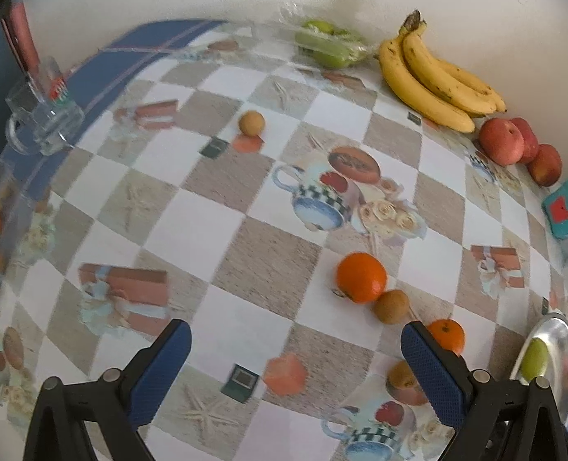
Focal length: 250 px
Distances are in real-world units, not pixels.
the point at (281, 112) to the point at (453, 213) straight line - 8.1 in
the point at (407, 268) distance from the point at (432, 269) - 1.0 in
the point at (173, 93) range from camera - 9.9 in
the point at (145, 126) depth - 9.1 in
depth at the point at (453, 213) - 8.5 in
the point at (407, 268) observed depth - 7.5 in
the point at (432, 269) distance to camera - 7.5 in
